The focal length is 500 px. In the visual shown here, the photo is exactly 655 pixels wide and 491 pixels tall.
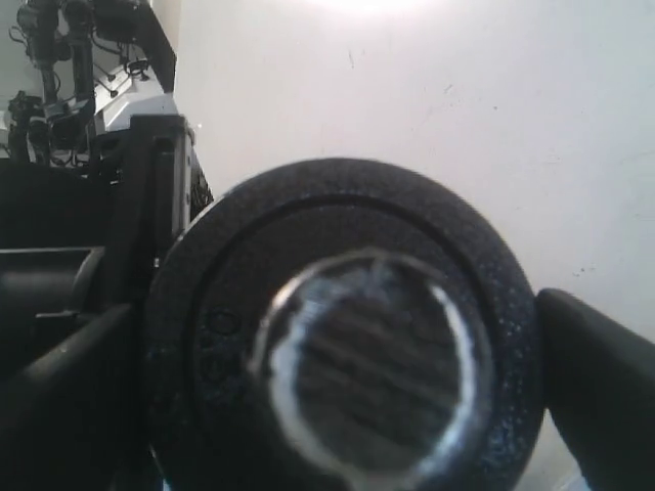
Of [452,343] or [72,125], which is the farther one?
[72,125]

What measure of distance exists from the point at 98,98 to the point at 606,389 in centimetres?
165.9

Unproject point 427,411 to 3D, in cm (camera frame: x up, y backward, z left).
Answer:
(-3.3, -8.9, -1.8)

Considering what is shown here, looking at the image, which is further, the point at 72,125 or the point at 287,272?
the point at 72,125

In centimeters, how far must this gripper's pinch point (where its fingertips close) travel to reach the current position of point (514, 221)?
13.7

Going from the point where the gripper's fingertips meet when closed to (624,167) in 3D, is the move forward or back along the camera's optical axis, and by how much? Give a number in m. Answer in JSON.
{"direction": "forward", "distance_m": 0.062}

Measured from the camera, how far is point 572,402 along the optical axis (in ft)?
0.29

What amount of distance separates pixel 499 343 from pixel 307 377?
36 millimetres

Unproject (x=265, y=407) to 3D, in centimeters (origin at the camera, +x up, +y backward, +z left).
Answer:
(-2.9, -7.9, 1.0)

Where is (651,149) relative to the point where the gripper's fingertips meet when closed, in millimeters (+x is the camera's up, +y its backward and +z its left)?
(57, -54, -112)

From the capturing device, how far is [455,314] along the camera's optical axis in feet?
0.30

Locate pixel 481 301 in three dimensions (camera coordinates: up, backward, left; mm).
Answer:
(-14, -93, -28)

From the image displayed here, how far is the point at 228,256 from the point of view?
9.1cm

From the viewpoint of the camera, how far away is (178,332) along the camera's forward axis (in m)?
0.09

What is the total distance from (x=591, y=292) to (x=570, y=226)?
0.086 ft

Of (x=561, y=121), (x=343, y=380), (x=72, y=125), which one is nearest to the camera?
(x=343, y=380)

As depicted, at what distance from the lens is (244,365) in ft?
0.29

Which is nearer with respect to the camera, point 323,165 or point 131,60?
point 323,165

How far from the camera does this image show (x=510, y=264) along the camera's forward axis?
0.307 feet

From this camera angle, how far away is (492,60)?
0.24 meters

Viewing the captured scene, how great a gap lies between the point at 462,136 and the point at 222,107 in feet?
1.42

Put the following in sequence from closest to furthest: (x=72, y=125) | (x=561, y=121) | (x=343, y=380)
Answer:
(x=343, y=380) < (x=561, y=121) < (x=72, y=125)

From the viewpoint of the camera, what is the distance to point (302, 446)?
68 millimetres

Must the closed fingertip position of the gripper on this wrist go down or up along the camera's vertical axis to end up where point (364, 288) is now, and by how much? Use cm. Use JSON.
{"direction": "up", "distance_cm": 2.0}

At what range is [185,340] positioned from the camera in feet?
0.30

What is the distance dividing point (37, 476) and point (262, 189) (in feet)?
0.18
